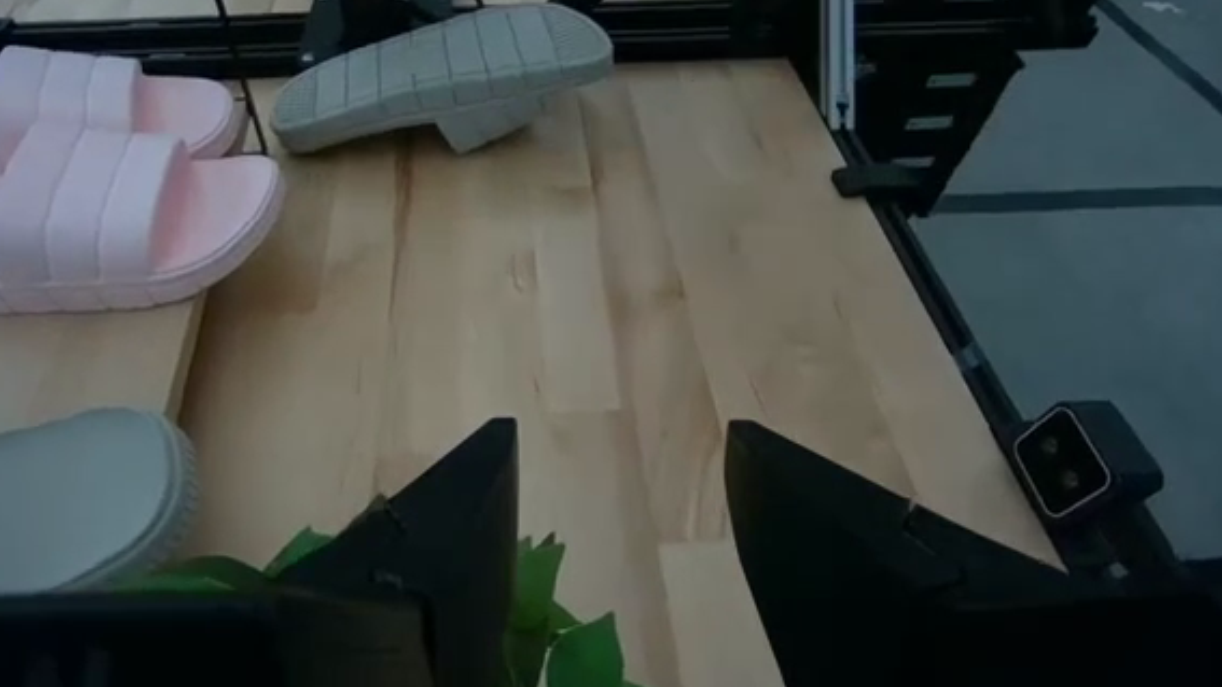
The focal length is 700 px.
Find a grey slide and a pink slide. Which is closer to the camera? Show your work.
Grey slide: pixel (462, 76), depth ~ 47.3 cm
Pink slide: pixel (113, 225), depth ~ 35.0 cm
Comparison: 35.0 < 47.3
Closer: pink slide
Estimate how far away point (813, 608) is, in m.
0.08
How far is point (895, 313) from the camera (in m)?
0.43
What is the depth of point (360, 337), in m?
0.42
